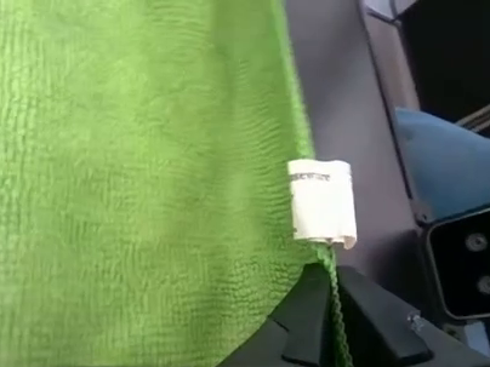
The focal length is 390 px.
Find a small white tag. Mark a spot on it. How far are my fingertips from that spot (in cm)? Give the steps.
Where the fingertips would meet: at (328, 290), depth ~ 11.0 cm
Small white tag: at (323, 202), depth ~ 9.7 cm
Ahead = object depth - fingertip depth = 9.7 - 11.0 = -1.3 cm
Right of the fingertips ~ -0.2 cm
Down from the fingertips ~ -2.4 cm
Distance = sqrt(ahead**2 + right**2 + down**2) = sqrt((-1.3)**2 + (-0.2)**2 + (-2.4)**2) = 2.7 cm
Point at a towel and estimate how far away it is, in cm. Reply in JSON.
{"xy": [83, 182], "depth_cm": 8.9}
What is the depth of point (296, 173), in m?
0.097
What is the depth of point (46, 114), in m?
0.088
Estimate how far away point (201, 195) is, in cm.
10.9
